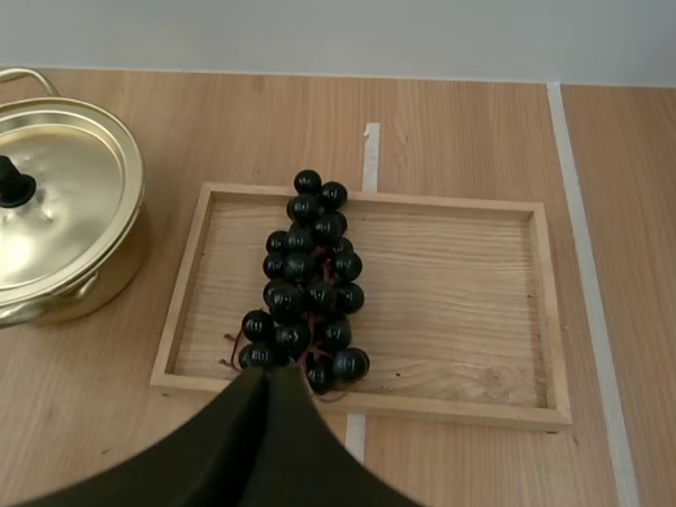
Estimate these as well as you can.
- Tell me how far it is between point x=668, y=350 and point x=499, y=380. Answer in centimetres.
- Close to 12.2 cm.
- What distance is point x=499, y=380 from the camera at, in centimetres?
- Its depth is about 33.0 cm.
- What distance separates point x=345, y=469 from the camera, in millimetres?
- 70 mm, roughly.
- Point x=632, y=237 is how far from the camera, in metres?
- It's roughly 0.388 m from the lens.
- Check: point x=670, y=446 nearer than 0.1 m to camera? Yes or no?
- No
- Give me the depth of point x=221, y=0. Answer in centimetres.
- Around 41.8 cm.
